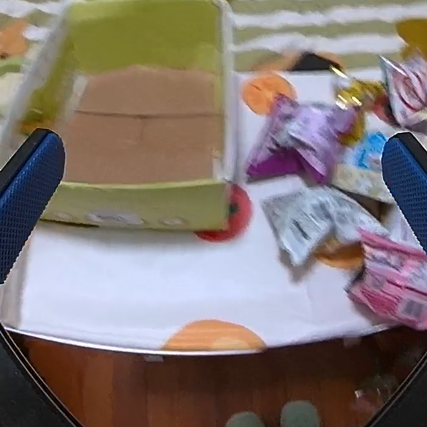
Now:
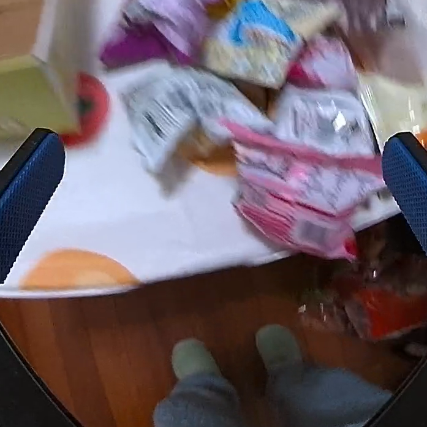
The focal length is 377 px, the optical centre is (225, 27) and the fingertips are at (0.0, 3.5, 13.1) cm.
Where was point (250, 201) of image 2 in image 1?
[370, 285]
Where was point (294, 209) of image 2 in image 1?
[403, 291]
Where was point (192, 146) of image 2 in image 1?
[322, 246]
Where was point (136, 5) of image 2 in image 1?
[284, 133]
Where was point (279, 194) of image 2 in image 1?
[394, 281]
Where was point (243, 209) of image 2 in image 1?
[361, 292]
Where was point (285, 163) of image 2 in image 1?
[399, 259]
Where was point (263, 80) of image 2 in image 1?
[381, 197]
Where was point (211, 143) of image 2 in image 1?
[338, 244]
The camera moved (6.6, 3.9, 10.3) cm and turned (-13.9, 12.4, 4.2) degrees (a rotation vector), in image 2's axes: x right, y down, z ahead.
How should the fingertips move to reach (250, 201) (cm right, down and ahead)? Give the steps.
In image 1: (370, 285)
Lens distortion: too large to triangulate
Depth ≈ 26.3 cm
Right of the camera ≈ 1.9 cm
Down from the camera ≈ 13.1 cm
From the fingertips = (right, down, depth) - fingertips = (1.9, 13.1, 26.3) - (0.0, 3.5, 13.1) = (1.9, 9.6, 13.2) cm
Is that point where the fingertips would close? no
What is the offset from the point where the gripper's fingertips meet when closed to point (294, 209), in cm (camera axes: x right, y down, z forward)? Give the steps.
In image 1: (403, 291)
Lens distortion: too large to triangulate
Depth ≈ 24.8 cm
Right of the camera ≈ 5.0 cm
Down from the camera ≈ 13.2 cm
From the fingertips = (right, down, depth) - fingertips = (5.0, 13.2, 24.8) - (0.0, 3.5, 13.1) = (5.0, 9.7, 11.7) cm
Is that point where the fingertips would close? no
